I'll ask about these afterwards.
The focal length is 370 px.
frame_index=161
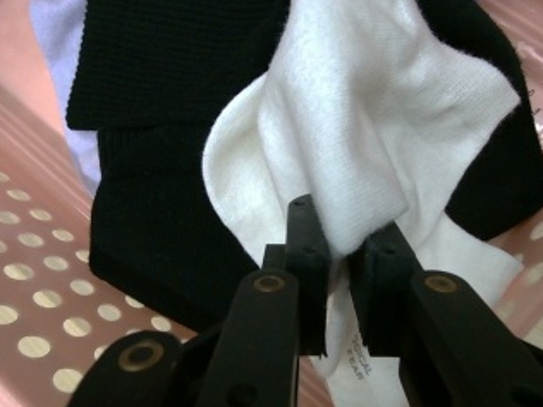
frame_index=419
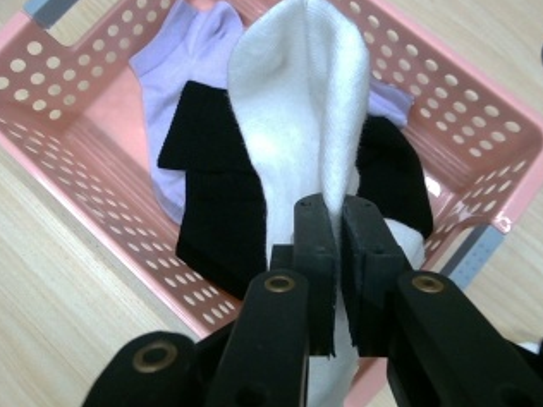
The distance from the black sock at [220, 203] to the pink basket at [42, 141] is 0.13 m.
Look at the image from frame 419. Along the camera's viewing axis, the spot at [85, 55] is 0.28 m out.
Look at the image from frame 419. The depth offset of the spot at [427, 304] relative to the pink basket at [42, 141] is -0.20 m.
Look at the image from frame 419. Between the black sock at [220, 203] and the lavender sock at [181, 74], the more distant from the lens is the lavender sock.
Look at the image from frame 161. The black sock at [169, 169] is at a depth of 0.15 m.
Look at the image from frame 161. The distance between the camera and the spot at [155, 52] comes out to 0.17 m.
